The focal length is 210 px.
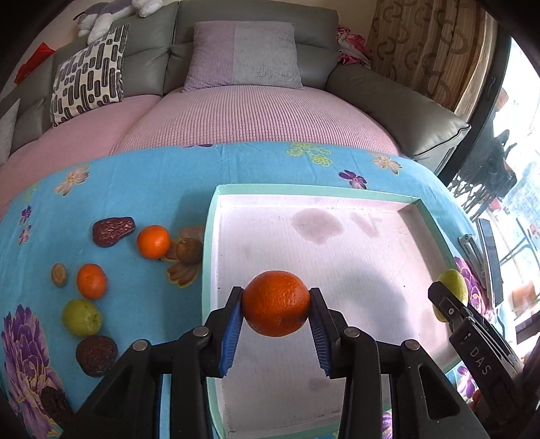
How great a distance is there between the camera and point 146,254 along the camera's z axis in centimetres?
17.2

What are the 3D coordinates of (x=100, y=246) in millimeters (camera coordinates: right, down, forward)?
(-194, 9, 172)

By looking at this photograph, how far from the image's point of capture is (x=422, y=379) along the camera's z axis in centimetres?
4.7

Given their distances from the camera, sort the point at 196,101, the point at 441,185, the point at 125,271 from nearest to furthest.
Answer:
the point at 125,271 < the point at 441,185 < the point at 196,101

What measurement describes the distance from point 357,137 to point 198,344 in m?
0.503

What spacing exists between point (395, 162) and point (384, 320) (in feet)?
1.158

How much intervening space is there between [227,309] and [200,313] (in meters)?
0.089

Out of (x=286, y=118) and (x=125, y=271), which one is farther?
(x=286, y=118)

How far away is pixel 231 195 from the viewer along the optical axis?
0.216 m

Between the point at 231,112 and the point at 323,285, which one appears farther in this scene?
the point at 231,112

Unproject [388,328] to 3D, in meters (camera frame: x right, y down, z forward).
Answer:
(0.115, 0.089, 0.170)

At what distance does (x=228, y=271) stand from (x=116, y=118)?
62.3 centimetres

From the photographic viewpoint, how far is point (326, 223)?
0.237m

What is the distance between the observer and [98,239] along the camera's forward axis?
6.50 inches

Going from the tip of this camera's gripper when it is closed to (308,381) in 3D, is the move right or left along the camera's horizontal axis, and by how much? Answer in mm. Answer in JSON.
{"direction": "right", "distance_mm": 28}

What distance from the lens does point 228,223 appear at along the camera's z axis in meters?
0.217

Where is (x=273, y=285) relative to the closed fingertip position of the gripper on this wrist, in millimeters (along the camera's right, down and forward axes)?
(0, -11, -28)

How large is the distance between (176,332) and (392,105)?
0.759 metres

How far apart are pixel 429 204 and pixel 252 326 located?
38.2cm

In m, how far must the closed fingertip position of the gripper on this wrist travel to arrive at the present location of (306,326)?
0.061

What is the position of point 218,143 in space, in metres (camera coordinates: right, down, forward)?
(-0.102, -0.177, 0.348)

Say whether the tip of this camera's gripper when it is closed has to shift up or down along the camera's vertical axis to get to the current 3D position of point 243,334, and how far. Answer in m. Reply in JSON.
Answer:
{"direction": "down", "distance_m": 0.044}

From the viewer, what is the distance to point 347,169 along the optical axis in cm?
31.8

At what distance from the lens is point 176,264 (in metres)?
0.188

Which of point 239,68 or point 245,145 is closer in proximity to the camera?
point 245,145

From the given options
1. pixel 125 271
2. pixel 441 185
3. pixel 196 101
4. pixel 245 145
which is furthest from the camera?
pixel 196 101

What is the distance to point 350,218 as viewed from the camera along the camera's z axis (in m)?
0.248
